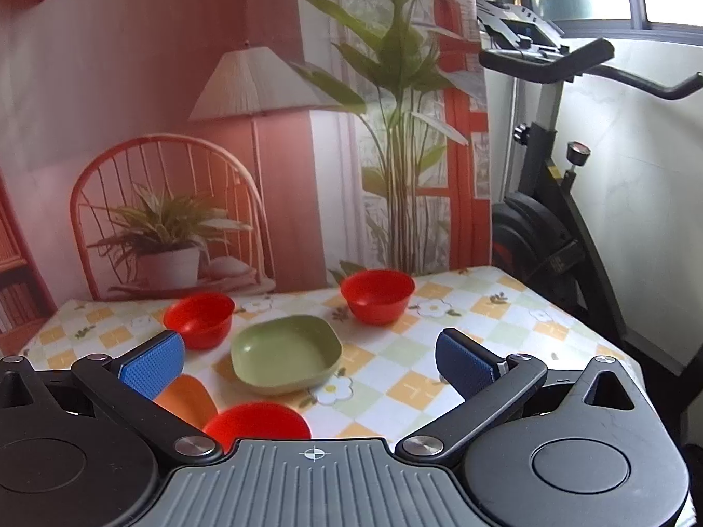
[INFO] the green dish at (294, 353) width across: 15.0 centimetres.
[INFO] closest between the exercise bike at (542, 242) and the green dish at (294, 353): The green dish.
